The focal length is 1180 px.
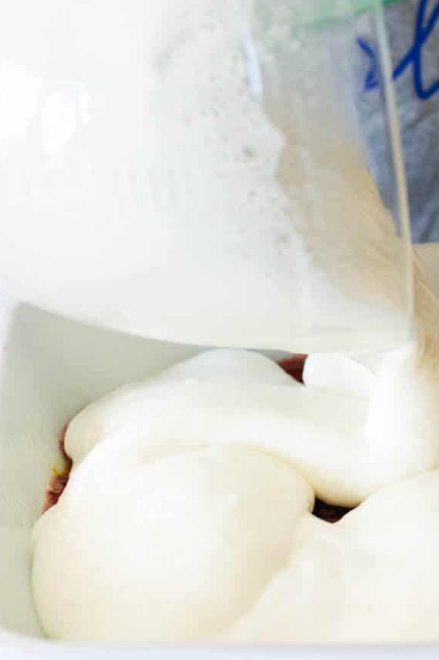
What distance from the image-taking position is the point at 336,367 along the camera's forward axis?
0.63 m

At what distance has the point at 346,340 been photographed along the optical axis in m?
0.48

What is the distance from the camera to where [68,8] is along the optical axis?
42 centimetres

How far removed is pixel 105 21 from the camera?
416mm

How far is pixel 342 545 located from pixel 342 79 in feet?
0.69

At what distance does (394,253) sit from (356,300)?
0.02m

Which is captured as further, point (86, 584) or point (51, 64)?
point (86, 584)

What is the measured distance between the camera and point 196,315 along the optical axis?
47 centimetres

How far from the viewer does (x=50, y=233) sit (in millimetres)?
451

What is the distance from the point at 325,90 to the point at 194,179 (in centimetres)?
6

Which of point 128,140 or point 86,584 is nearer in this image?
point 128,140

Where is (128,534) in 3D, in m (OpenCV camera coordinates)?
(-0.04, 0.09, 0.52)

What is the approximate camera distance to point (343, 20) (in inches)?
16.6

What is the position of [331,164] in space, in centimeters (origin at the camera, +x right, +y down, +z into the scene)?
(4, -6, 44)

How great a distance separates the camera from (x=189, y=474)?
0.54 m

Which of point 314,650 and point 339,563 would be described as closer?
point 314,650

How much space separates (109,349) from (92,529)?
6.7 inches

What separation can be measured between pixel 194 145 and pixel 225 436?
210 mm

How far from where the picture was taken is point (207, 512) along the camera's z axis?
1.70 feet

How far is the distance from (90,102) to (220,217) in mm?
61

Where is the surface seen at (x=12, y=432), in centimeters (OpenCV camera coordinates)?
(-10, 5, 59)
